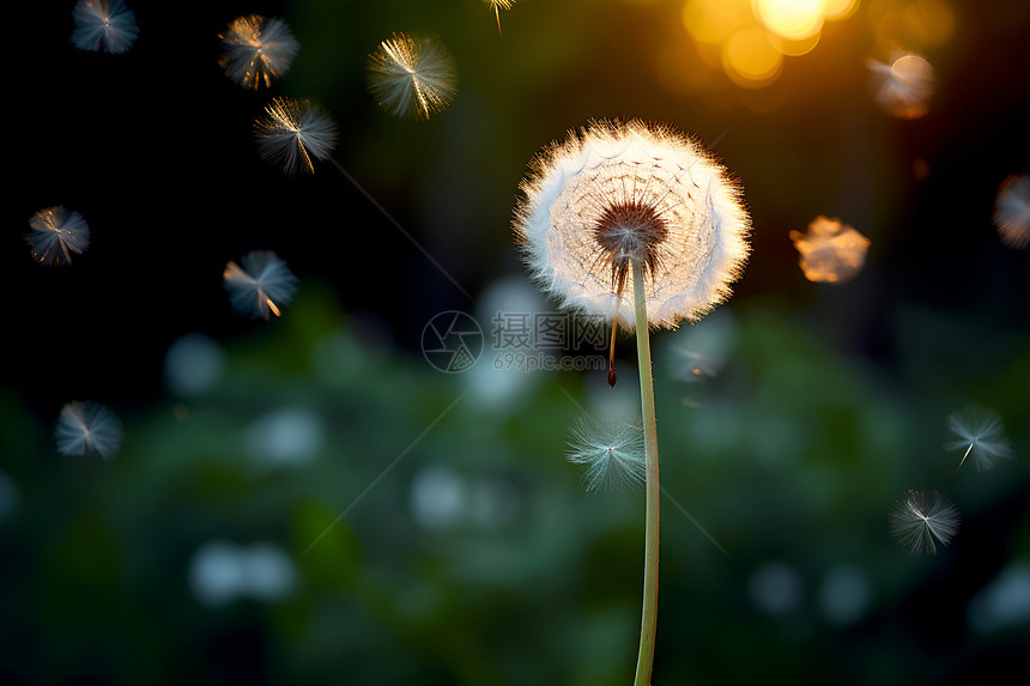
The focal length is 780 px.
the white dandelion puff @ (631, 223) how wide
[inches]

1.7 in

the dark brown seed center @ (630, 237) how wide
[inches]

0.5 in

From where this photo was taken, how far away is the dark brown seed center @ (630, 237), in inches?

5.4 in

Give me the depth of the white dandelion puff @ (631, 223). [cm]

13.7 cm

